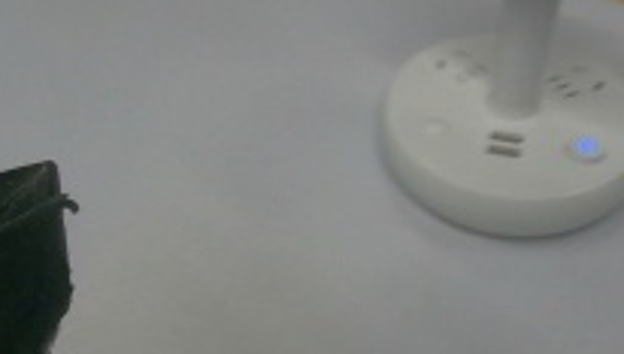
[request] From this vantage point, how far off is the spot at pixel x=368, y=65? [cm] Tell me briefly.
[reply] It's about 37.3 centimetres away.
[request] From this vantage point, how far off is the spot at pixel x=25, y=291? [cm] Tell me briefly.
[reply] It's about 7.6 centimetres away.
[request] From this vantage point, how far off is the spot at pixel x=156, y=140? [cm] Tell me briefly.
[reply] It's about 34.1 centimetres away.
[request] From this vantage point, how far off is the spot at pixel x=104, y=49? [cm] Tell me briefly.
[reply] It's about 40.0 centimetres away.
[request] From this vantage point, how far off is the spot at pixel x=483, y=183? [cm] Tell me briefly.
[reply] It's about 26.9 centimetres away.
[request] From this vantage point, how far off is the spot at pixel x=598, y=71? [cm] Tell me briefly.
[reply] It's about 31.1 centimetres away.
